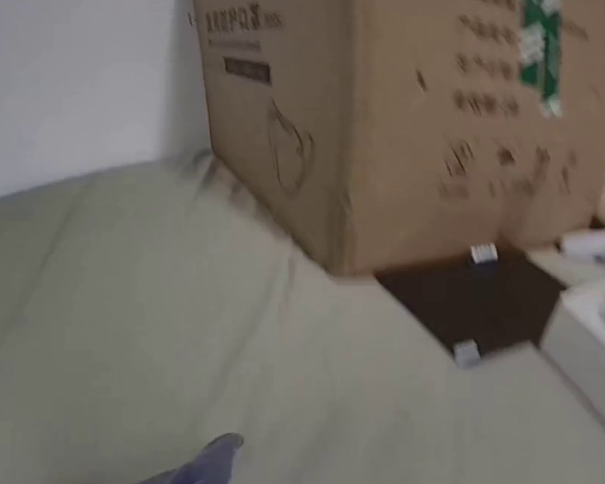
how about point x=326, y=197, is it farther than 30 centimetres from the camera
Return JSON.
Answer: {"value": true}
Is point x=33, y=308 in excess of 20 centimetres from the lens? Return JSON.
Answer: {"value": true}
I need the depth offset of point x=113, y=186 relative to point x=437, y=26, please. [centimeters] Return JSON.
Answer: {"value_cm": 36.8}
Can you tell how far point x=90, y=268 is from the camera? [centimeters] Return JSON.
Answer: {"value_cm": 49.5}
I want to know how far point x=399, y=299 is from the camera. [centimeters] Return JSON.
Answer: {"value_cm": 47.2}
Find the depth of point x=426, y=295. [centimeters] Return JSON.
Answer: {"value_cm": 48.4}
